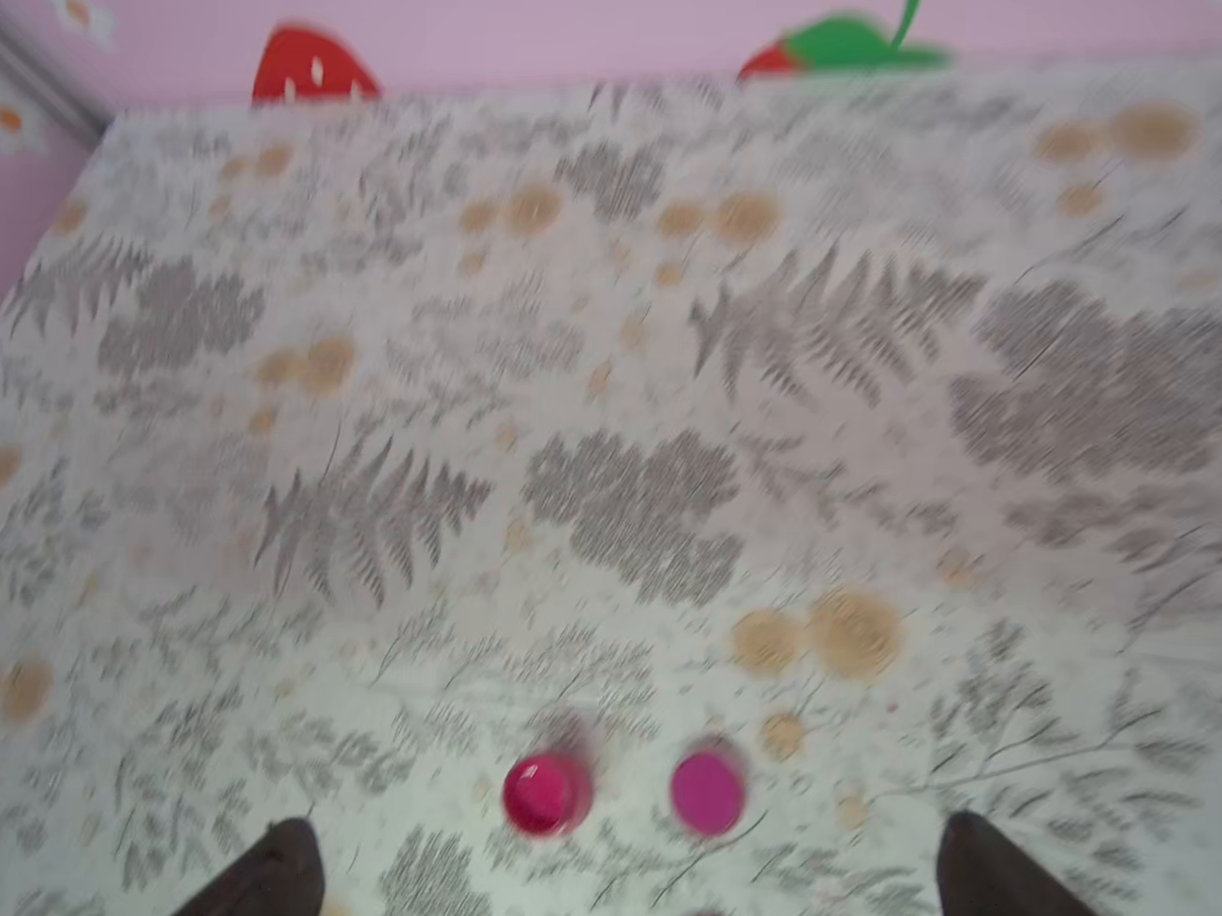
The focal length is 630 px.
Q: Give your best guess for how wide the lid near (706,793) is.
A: 1.3 in
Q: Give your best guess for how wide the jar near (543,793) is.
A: 1.6 in
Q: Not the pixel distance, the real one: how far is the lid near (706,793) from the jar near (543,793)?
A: 2.9 in
